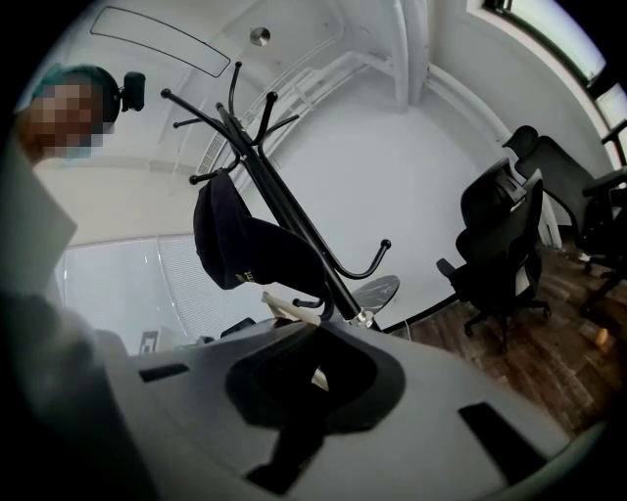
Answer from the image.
the spot at (246, 291) camera depth - 5.8 ft
the spot at (240, 295) camera depth - 5.5 ft
the spot at (383, 172) camera depth - 4.4 ft
